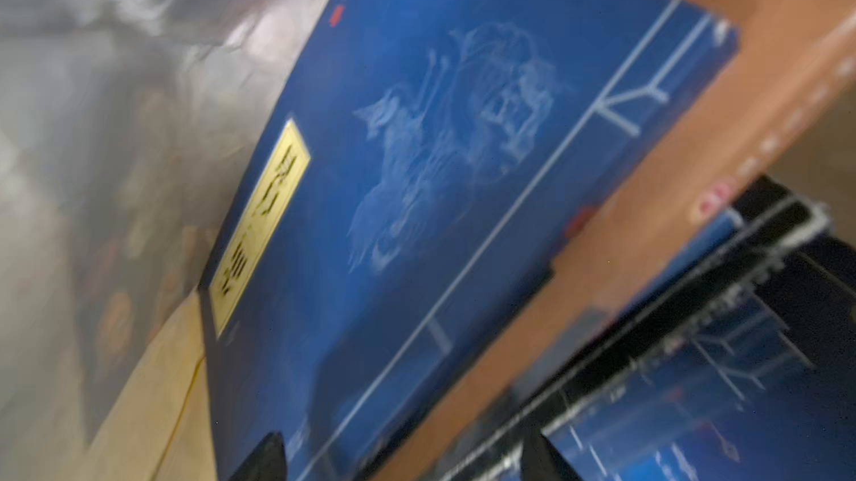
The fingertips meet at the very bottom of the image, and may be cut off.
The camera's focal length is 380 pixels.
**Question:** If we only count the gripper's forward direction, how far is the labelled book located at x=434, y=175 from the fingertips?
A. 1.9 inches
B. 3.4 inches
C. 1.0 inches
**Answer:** C.

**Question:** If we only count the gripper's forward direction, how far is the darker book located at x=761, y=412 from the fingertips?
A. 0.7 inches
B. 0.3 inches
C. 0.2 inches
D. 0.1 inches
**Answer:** A.

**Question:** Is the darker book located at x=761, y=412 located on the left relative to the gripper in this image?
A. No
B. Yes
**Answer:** A.

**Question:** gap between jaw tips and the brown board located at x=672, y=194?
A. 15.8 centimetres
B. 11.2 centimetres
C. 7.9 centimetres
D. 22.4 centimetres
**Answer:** C.

